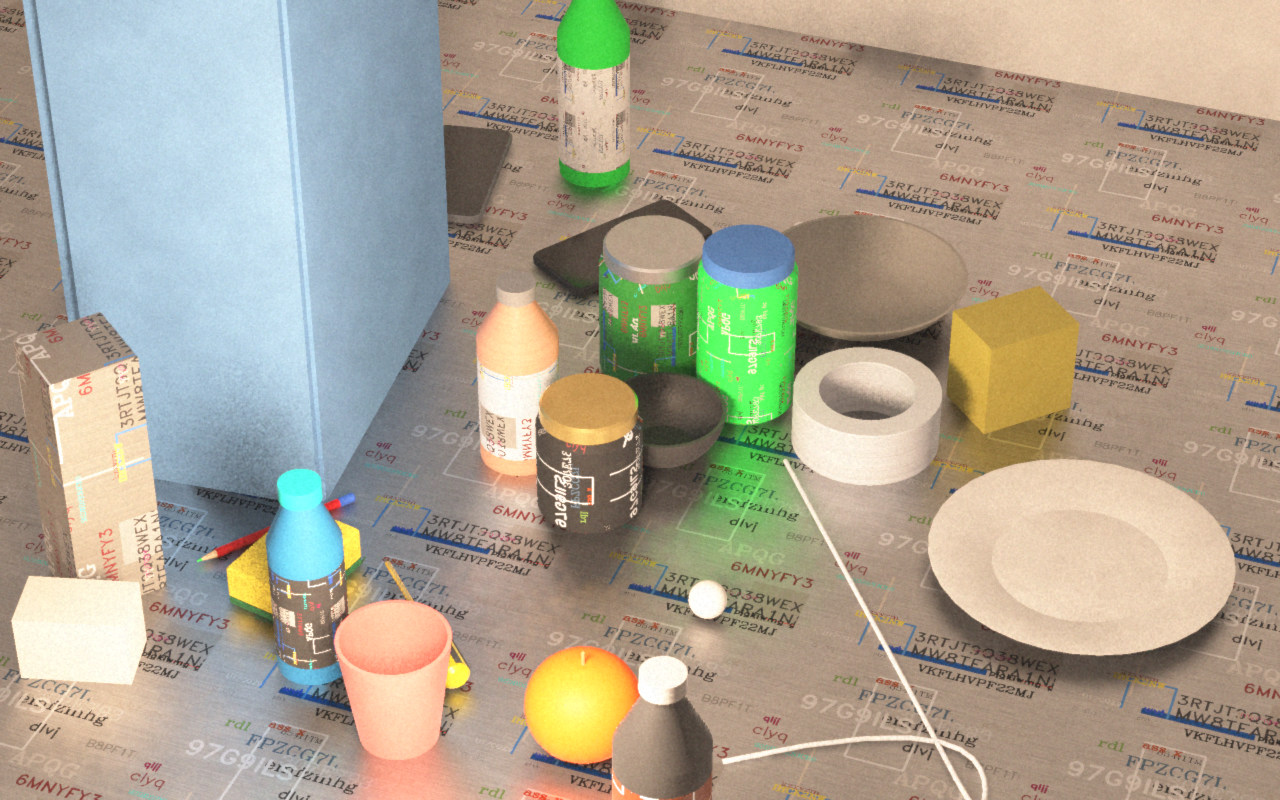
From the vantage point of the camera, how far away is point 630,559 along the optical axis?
7.131ft

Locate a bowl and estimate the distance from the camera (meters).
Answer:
(677, 417), 2.299 meters

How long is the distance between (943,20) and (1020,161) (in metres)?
0.20

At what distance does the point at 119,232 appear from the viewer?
2.12 meters

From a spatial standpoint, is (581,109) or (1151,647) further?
(581,109)

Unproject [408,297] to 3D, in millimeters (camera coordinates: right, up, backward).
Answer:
(-187, 83, -2355)

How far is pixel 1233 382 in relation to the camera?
2.35m

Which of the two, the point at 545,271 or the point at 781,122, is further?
the point at 781,122

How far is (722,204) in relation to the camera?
256.3 cm

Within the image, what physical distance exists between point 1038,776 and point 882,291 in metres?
0.58

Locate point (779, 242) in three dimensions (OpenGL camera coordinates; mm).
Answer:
(108, 122, -2251)

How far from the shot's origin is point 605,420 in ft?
7.04

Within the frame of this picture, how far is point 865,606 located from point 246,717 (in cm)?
45.5

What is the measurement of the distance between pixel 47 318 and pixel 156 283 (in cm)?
32.0

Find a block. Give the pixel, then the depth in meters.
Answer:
(1012, 359), 2.265 meters

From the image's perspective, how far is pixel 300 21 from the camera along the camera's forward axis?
200.2 cm

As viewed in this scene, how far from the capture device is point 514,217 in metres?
2.55

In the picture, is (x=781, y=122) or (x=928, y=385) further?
(x=781, y=122)

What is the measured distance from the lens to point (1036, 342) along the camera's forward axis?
2266mm
